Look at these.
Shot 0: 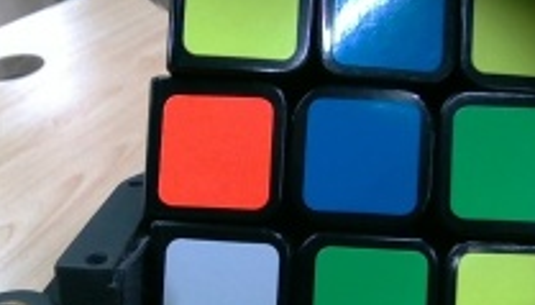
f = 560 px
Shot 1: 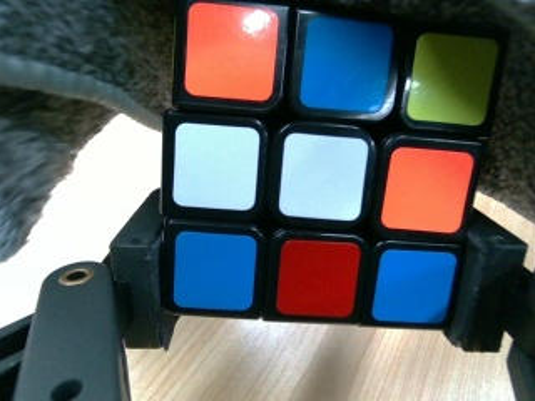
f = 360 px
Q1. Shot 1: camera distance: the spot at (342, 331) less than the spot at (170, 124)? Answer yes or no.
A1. No.

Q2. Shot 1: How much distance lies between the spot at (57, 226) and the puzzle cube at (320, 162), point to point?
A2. Around 0.206 m.

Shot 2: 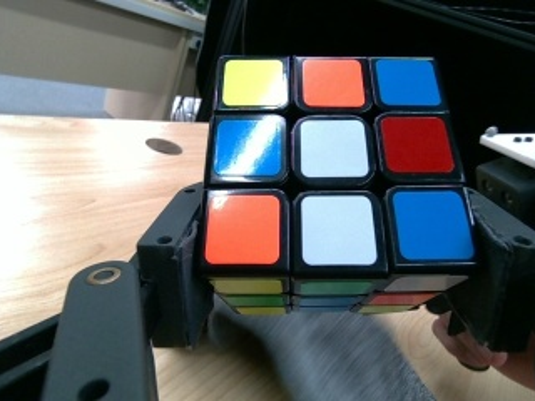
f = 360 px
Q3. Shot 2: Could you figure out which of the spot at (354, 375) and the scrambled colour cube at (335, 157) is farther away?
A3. The spot at (354, 375).

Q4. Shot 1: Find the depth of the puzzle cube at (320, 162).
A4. Around 0.074 m.

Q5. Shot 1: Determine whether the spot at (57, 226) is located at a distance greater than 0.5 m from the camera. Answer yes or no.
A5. No.

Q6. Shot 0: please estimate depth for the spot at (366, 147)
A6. Around 0.080 m.

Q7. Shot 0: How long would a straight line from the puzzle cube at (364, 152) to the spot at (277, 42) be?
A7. Around 0.020 m.

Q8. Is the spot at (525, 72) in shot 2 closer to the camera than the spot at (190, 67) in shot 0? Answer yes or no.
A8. No.

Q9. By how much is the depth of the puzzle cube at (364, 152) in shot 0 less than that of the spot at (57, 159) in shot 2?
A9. 0.294 m.

